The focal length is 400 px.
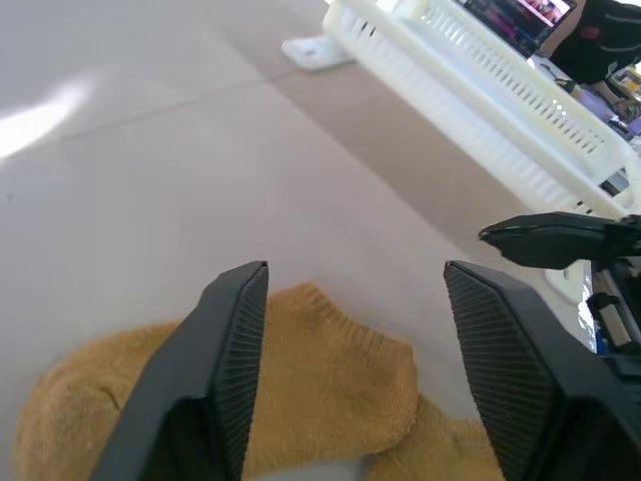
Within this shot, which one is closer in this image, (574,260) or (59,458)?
(59,458)

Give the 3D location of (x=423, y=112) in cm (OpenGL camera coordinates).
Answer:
(8.7, 11.1, -33.4)

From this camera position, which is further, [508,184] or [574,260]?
[508,184]

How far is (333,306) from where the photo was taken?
227mm

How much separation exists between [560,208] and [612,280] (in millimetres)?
136

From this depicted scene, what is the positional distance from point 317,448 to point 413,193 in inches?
9.95

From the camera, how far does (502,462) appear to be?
7.2 cm

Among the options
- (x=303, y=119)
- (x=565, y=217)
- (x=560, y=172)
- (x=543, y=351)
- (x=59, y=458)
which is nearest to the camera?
(x=543, y=351)

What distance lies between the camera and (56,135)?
22.5 cm

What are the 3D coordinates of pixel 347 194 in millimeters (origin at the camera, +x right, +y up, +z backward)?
(21, 39, -320)

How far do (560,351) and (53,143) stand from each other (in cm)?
25.7

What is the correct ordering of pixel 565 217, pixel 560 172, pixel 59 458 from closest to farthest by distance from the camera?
pixel 59 458, pixel 565 217, pixel 560 172

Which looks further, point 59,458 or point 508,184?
point 508,184

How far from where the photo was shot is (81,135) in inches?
9.17

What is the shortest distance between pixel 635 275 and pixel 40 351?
0.257m

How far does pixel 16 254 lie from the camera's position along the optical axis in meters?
0.175

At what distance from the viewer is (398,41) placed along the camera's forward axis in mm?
311

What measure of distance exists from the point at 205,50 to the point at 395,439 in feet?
1.142

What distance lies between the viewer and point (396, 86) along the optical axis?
1.100 ft

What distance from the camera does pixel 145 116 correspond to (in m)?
0.267

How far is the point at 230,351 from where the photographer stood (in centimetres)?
6.6

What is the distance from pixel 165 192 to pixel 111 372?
0.114 m

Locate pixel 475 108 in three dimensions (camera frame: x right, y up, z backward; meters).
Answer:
(0.119, 0.103, -0.302)
